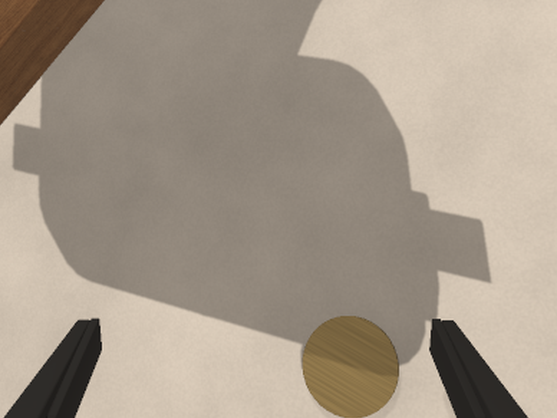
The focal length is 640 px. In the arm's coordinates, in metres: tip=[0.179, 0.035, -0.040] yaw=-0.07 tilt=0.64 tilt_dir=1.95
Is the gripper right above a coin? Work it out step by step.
Coin: pixel (350, 367)
Spot straight below the gripper: (290, 331)
Offset right in the picture ≈ 0.017 m
Offset up in the picture ≈ -0.008 m
Picture right, in the arm's axes = (cos(yaw), sin(yaw)) = (cos(-0.07), sin(-0.07)) = (0.998, -0.070)
Picture up, in the arm's axes = (-sin(yaw), cos(yaw)) = (0.070, 0.998)
Move = offset right · picture right + offset up · picture up = 0.017 · (0.998, -0.070) + (-0.008) · (0.070, 0.998) = (0.016, -0.009) m
New position = tip + move = (0.179, 0.035) + (0.016, -0.009) = (0.195, 0.026) m
Distance to move = √(0.016² + (-0.009)²) = 0.018 m
Lined up (within 0.02 m)? 0.018 < 0.02, so yes
